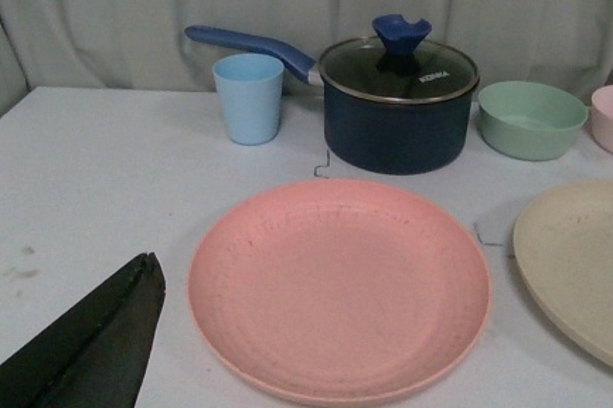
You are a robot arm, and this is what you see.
[request] Euclidean distance, fingertips → the pink plate at (340, 291)?
[1] 17.1 cm [2] 35.1 cm
[reply] [2]
